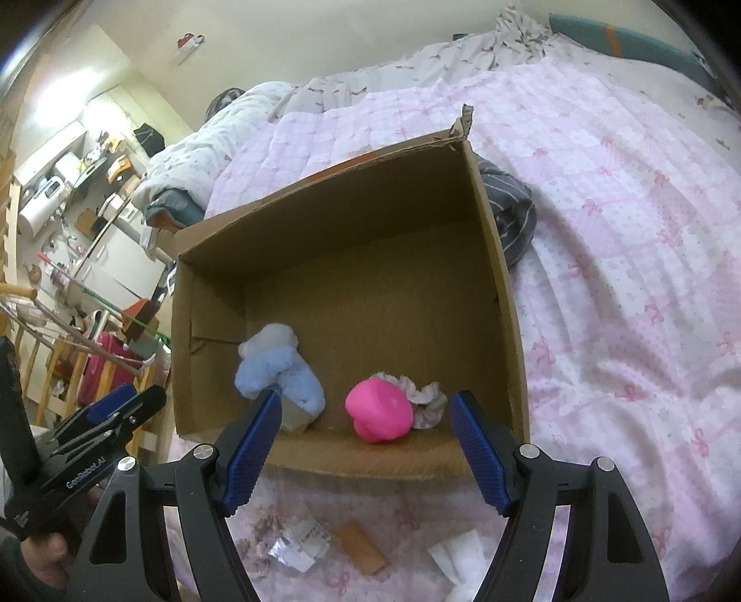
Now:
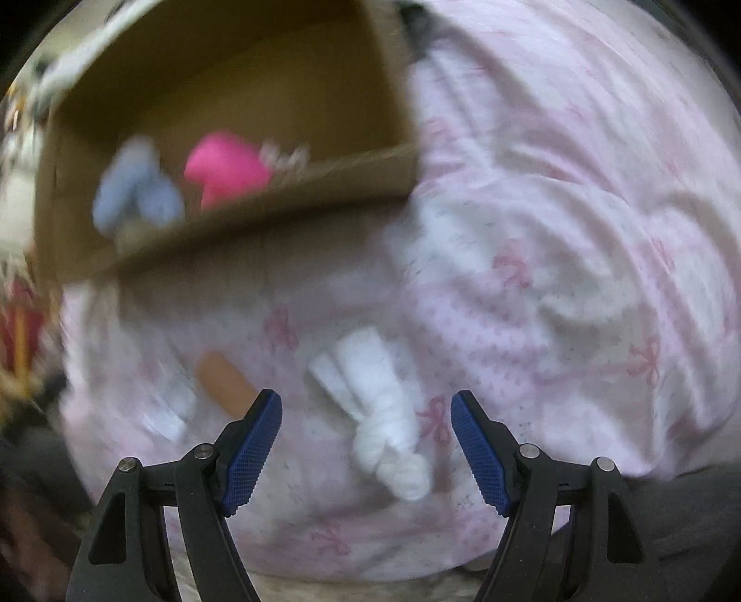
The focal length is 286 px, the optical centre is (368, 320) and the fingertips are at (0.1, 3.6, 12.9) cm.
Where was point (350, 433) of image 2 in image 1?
[445, 587]
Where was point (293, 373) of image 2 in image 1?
[412, 546]
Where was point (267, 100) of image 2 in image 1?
[396, 300]
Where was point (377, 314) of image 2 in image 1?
[480, 522]
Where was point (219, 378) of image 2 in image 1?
[354, 540]
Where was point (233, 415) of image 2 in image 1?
[359, 568]
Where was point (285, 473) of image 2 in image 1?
out of view
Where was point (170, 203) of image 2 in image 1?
[311, 392]
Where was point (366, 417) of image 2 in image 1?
[461, 583]
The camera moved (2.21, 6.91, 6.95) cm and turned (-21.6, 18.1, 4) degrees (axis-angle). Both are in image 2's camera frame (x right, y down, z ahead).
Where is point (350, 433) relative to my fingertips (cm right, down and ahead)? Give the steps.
In image 1: (445, 587)
Lens distortion: too large to triangulate
Depth by eye: about 13.7 cm
Right of the camera: about -0.9 cm
Down from the camera: about 5.7 cm
From the fingertips = (right, down, depth) - fingertips = (-0.9, 5.7, 13.7) - (0.1, 3.6, 12.9) = (-1.0, 2.1, 0.8) cm
Would the fingertips close on that exact spot? no
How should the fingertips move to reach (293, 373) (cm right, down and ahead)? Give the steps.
In image 1: (412, 546)
Lens distortion: too large to triangulate
Depth by eye: about 15.1 cm
Right of the camera: about -4.1 cm
Down from the camera: about 2.9 cm
From the fingertips = (right, down, depth) - fingertips = (-4.1, 2.9, 15.1) - (0.1, 3.6, 12.9) = (-4.2, -0.7, 2.2) cm
Would the fingertips close on that exact spot? no
